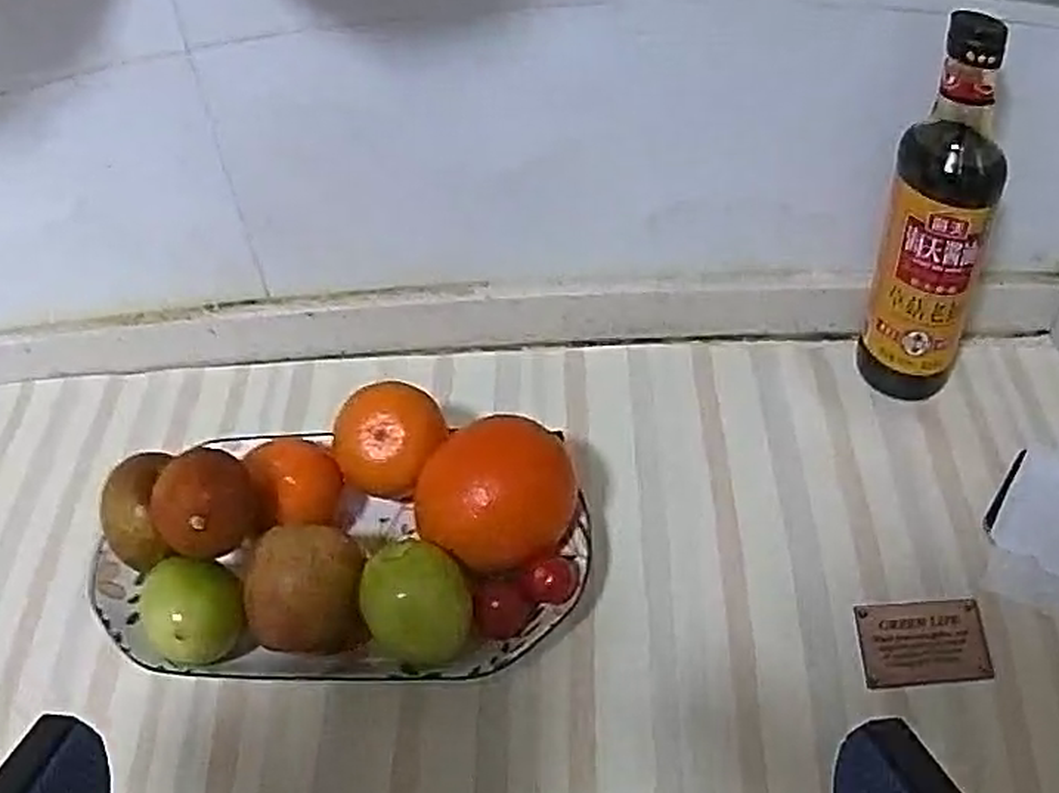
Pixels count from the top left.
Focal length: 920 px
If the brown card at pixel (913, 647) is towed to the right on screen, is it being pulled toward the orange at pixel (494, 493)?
no

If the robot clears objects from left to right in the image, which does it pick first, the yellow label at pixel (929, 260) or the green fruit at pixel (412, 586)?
the green fruit

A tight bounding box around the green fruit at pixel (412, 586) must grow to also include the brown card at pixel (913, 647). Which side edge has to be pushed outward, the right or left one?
right

